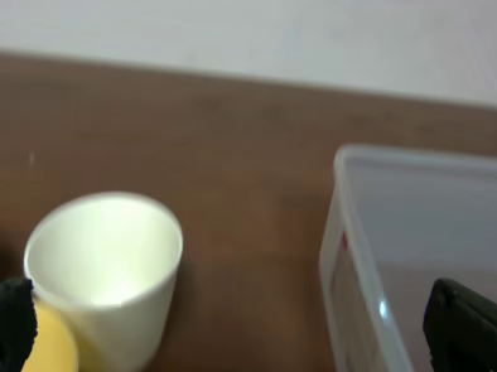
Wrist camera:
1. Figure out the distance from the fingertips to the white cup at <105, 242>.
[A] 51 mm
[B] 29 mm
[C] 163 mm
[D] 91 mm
C
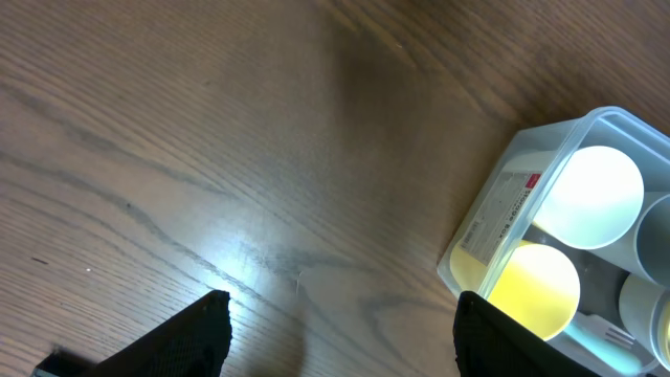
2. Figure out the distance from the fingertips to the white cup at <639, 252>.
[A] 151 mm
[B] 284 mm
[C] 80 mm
B
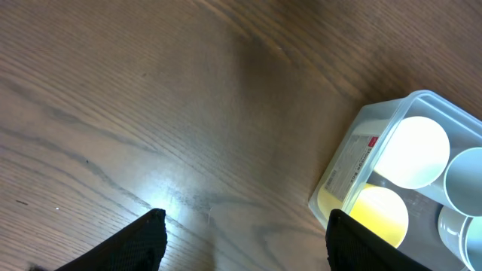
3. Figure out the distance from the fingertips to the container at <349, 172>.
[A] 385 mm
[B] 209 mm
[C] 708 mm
B
